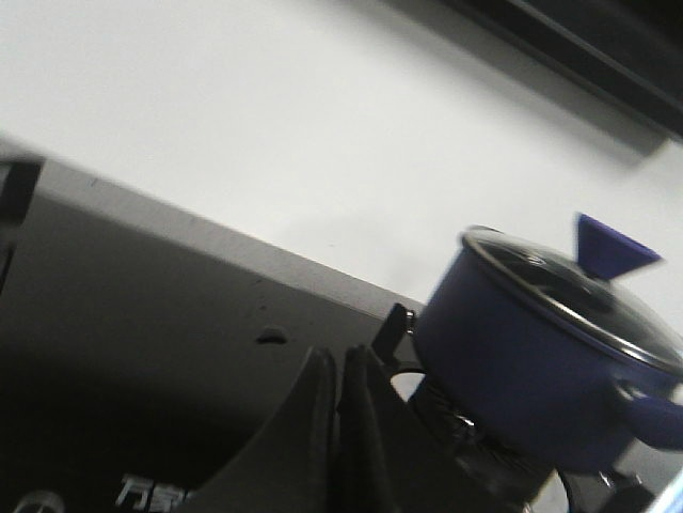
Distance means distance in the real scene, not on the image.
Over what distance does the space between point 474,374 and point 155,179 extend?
0.391m

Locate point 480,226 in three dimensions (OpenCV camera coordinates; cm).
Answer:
(16.5, -1.1, 62.5)

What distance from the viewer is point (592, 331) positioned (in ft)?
0.905

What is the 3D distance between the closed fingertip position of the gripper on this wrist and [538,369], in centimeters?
21.1

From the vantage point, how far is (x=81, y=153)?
1.756ft

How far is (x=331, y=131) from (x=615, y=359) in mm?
365

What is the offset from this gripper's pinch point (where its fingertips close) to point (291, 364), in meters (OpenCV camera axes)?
(-0.039, 0.068, 0.293)

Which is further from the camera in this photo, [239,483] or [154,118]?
[154,118]

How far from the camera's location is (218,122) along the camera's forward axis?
53.8 cm

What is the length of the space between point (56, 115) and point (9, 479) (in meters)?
0.387

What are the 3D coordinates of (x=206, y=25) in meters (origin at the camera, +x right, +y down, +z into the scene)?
(-0.128, -0.198, 0.501)

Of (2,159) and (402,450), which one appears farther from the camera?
(2,159)

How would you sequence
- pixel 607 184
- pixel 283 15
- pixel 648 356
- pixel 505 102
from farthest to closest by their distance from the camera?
pixel 607 184, pixel 505 102, pixel 283 15, pixel 648 356

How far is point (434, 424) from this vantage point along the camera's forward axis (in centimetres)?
36.9

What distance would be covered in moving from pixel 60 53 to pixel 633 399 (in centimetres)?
53.5

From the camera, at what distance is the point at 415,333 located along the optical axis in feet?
1.240

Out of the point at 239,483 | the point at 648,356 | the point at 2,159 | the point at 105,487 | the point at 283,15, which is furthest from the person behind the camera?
the point at 283,15

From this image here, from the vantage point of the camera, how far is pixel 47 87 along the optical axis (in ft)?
1.668

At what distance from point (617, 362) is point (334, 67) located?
37.8 centimetres

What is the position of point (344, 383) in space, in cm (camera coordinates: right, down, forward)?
(0.0, 2.9, 10.2)

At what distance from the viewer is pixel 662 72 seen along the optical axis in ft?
1.762

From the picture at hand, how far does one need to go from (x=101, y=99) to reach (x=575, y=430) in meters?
0.490

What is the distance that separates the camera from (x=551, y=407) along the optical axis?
0.292 metres

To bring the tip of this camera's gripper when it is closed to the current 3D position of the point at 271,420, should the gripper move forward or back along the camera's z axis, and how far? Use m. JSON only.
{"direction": "back", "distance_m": 0.035}

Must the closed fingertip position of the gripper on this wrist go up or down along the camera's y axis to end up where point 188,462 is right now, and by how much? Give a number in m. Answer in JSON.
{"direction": "down", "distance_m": 0.088}

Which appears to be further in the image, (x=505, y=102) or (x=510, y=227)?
(x=510, y=227)

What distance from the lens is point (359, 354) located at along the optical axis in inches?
4.24
